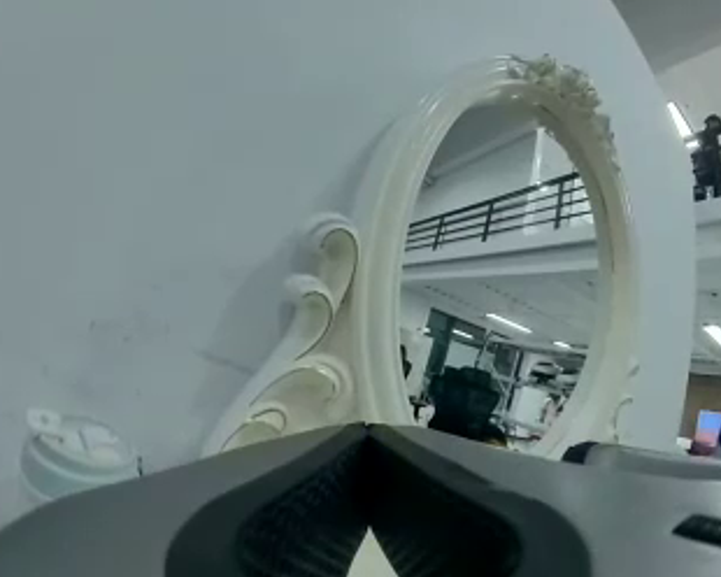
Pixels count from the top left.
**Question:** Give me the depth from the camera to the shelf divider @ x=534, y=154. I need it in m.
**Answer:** no shelf divider in view

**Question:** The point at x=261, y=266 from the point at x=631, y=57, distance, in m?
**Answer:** 1.303

